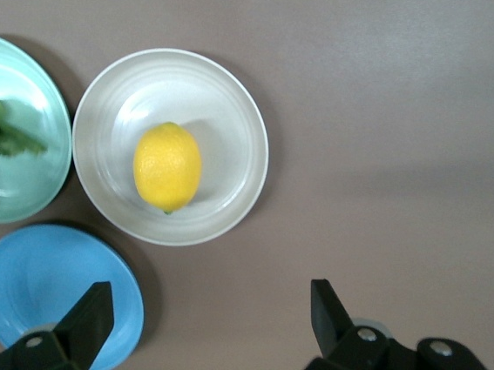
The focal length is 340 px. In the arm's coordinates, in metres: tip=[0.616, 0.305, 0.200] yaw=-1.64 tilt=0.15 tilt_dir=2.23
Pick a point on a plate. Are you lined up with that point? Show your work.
Plate: at (152, 87)
Where the gripper would land: (242, 182)
Offset right in the picture ≈ -0.090 m
Offset up in the picture ≈ 0.095 m
Picture right, in the arm's axes = (cos(yaw), sin(yaw)) = (cos(-1.64), sin(-1.64)) = (-0.069, -0.998)
Picture up, in the arm's axes = (-sin(yaw), cos(yaw)) = (0.998, -0.069)
Move = offset right × picture right + offset up × picture up = -0.090 × (-0.069, -0.998) + 0.095 × (0.998, -0.069) = (0.101, 0.083) m
Goal = tip + move = (0.616, 0.305) + (0.101, 0.083) = (0.717, 0.388) m
Distance to move = √(0.101² + 0.083²) = 0.131 m
Lined up (within 0.02 m)? 0.131 ≥ 0.02, so no
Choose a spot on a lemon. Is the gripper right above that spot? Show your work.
Lemon: at (167, 158)
Where the gripper would land: (242, 182)
Offset right in the picture ≈ -0.060 m
Offset up in the picture ≈ 0.034 m
Picture right, in the arm's axes = (cos(yaw), sin(yaw)) = (cos(-1.64), sin(-1.64)) = (-0.069, -0.998)
Picture up, in the arm's axes = (-sin(yaw), cos(yaw)) = (0.998, -0.069)
Move = offset right × picture right + offset up × picture up = -0.060 × (-0.069, -0.998) + 0.034 × (0.998, -0.069) = (0.038, 0.058) m
Goal = tip + move = (0.616, 0.305) + (0.038, 0.058) = (0.654, 0.363) m
Distance to move = √(0.038² + 0.058²) = 0.069 m
Lined up (within 0.02 m)? 0.069 ≥ 0.02, so no
